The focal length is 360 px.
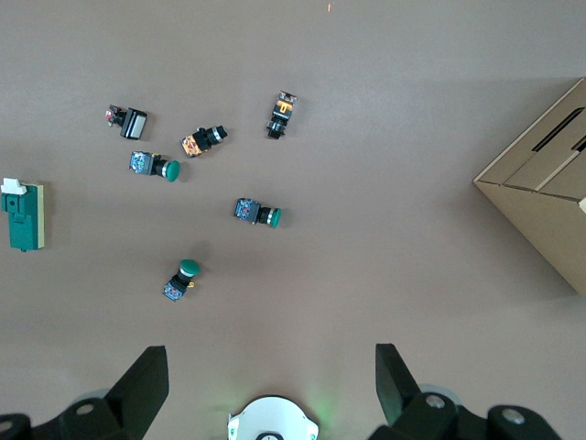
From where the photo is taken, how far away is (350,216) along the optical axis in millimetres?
652

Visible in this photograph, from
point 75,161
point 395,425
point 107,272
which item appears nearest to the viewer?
point 395,425

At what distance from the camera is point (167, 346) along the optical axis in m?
0.72

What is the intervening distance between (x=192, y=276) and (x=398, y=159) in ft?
1.41

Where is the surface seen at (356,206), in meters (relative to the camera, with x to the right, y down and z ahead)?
(0.112, -0.027, 0.647)

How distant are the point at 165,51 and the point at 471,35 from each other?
51.4 centimetres

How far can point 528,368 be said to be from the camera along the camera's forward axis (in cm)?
70.5

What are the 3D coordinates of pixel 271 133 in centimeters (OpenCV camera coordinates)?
(-4.0, -15.0, 60.3)

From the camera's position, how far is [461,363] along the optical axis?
707 millimetres

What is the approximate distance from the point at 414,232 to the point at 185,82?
48.7 centimetres

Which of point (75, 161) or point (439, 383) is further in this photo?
point (439, 383)

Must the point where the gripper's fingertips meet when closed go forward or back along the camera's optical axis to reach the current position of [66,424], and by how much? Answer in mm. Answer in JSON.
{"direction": "back", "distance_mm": 66}

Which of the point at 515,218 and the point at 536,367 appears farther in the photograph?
the point at 536,367

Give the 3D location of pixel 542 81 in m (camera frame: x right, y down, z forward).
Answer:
(0.418, -0.237, 0.593)

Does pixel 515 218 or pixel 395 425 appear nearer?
pixel 395 425

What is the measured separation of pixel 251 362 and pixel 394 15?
2.266 ft

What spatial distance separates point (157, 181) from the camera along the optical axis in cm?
64.8

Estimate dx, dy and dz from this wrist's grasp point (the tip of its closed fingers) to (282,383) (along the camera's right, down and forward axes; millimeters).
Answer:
(-15, 275, 565)

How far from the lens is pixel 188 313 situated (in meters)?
0.70

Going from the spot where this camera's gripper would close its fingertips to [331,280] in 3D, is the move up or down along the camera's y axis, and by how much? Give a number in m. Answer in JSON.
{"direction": "down", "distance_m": 0.052}

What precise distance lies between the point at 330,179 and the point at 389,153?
0.11 meters

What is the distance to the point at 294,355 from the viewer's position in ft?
2.34

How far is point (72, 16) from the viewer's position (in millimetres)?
594

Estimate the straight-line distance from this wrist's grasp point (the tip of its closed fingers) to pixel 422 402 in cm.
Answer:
7.7

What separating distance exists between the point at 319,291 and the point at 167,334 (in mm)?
321

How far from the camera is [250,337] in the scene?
2.327ft

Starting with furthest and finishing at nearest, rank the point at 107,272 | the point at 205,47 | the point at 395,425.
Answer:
the point at 107,272 > the point at 205,47 > the point at 395,425
